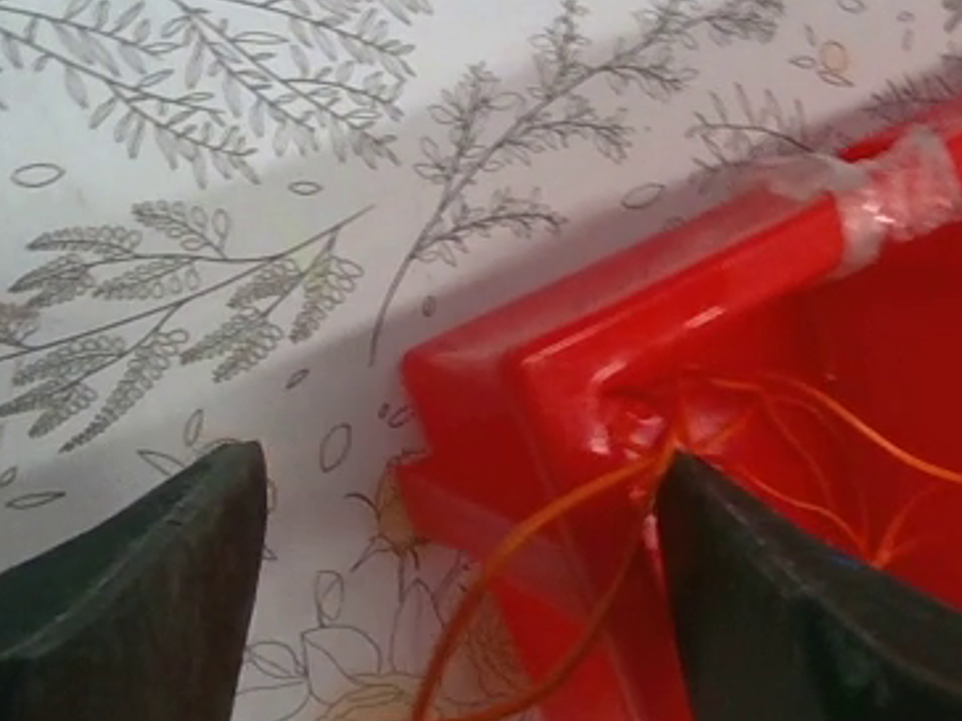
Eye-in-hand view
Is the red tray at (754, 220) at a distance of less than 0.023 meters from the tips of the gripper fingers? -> No.
